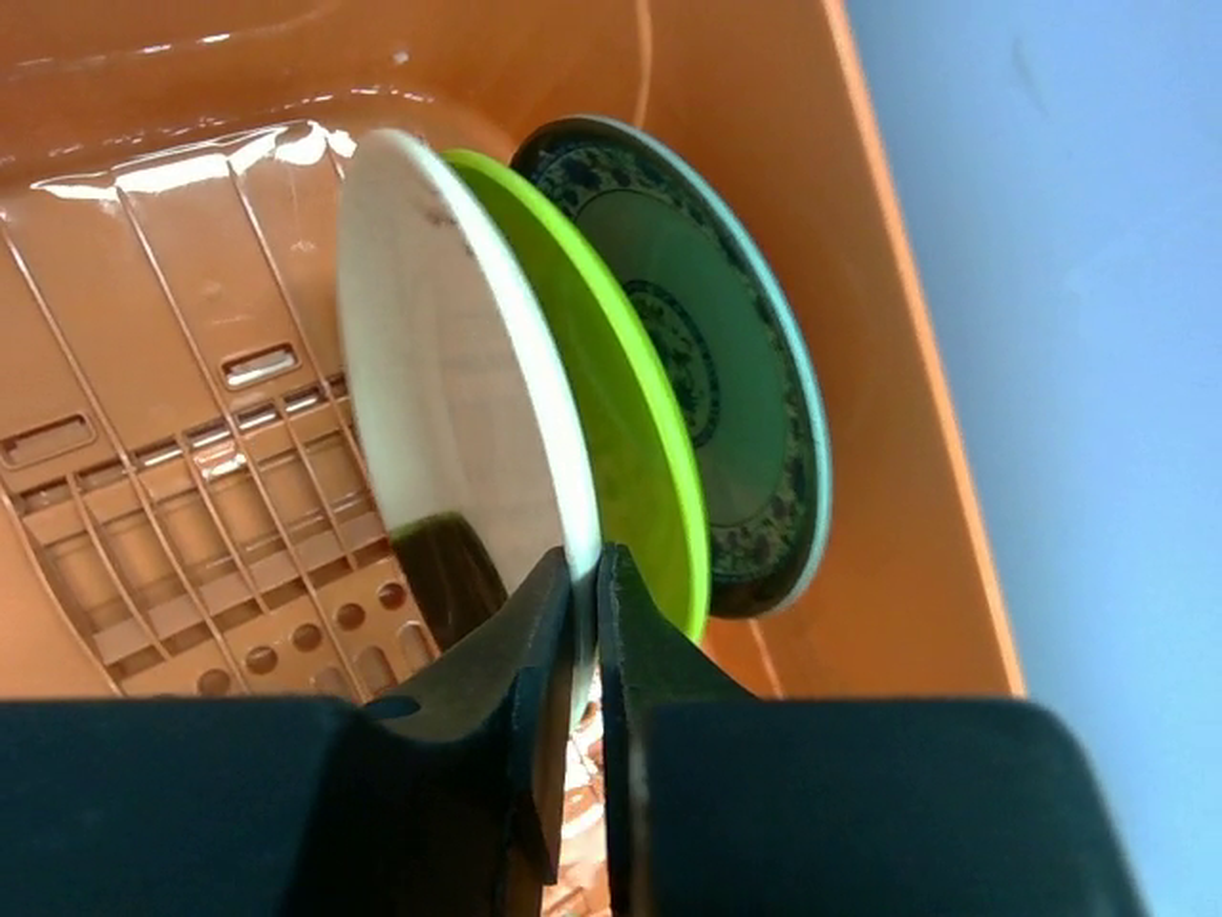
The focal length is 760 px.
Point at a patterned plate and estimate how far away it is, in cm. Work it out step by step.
Location: (701, 287)
Edges: (599, 119), (807, 584)
Apparent size = √((807 - 599)² + (584 - 119)²) = 509 px
Actual size ≈ 12.2 cm
Depth = focal length · actual size / apparent size = 760 · 12.2 / 509 = 18.2 cm
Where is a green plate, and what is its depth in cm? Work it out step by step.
Location: (642, 457)
Edges: (518, 176), (705, 622)
Apparent size = √((705 - 518)² + (622 - 176)²) = 484 px
Actual size ≈ 10.3 cm
Depth = focal length · actual size / apparent size = 760 · 10.3 / 484 = 16.2 cm
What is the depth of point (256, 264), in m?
0.241
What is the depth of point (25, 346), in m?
0.217
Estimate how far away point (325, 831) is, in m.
0.031
